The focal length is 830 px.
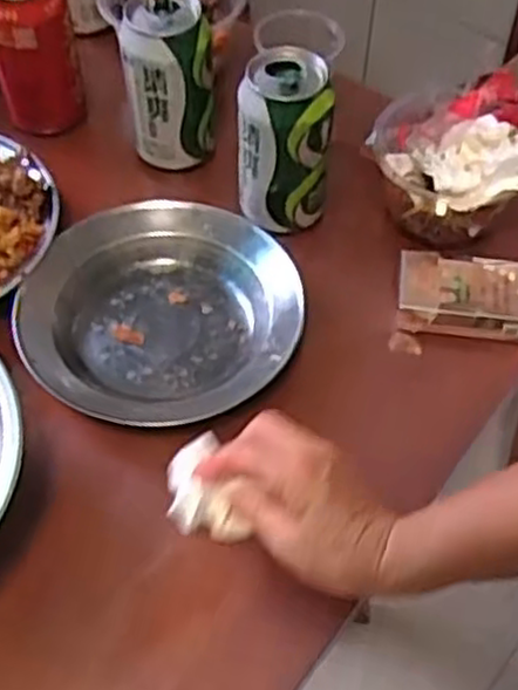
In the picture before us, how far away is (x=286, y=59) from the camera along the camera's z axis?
0.597 meters

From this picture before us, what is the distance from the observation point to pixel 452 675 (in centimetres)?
116.0

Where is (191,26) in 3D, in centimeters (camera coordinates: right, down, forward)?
(-4.6, -21.4, 61.3)

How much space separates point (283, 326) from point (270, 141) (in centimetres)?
12.4

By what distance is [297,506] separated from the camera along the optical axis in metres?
0.424

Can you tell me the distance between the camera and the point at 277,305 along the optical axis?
576mm

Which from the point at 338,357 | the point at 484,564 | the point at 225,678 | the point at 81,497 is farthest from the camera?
the point at 338,357

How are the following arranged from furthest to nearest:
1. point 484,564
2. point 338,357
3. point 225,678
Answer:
point 338,357 → point 225,678 → point 484,564

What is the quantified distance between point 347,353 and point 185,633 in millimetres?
222

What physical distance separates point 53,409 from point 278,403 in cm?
14.9

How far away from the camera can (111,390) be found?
0.558 metres

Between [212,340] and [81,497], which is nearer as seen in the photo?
[81,497]

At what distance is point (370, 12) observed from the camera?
161.6 centimetres

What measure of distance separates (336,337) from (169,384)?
0.120m

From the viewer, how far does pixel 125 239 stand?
62.4 centimetres

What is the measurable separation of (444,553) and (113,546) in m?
0.206

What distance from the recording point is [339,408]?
571 mm

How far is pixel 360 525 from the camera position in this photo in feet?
1.359

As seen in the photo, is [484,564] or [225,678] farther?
[225,678]

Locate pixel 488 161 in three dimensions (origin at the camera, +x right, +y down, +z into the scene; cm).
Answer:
(15.6, -12.1, 58.9)

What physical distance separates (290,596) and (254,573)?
0.085ft

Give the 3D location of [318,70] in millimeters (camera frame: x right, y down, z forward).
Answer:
(40, -179, 591)
